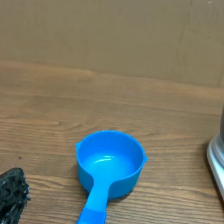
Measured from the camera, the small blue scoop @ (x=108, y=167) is 308mm away.
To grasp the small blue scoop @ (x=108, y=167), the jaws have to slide left.
